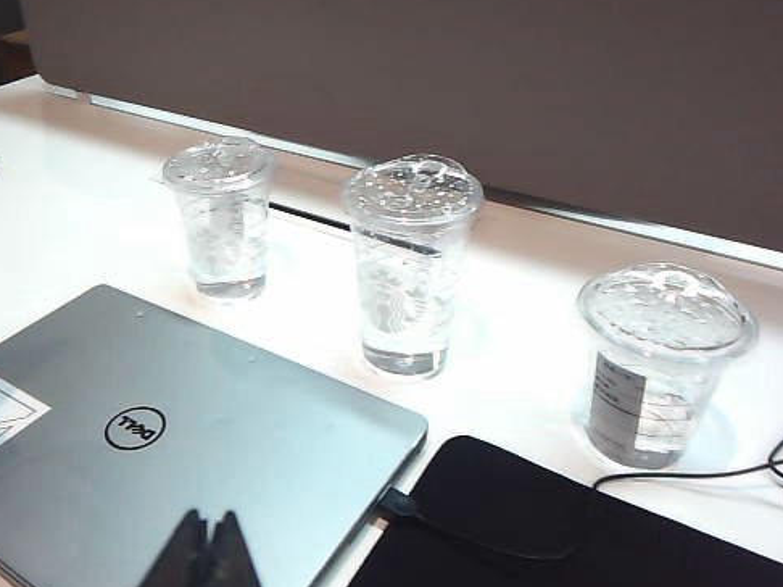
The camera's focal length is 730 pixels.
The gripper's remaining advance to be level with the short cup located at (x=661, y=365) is 26.2 centimetres.
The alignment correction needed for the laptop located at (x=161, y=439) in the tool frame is 7.6 centimetres left and 27.1 centimetres down.
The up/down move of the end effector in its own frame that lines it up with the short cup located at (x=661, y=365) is 18.5 centimetres down.
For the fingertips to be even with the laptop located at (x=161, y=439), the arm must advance 28.3 centimetres.
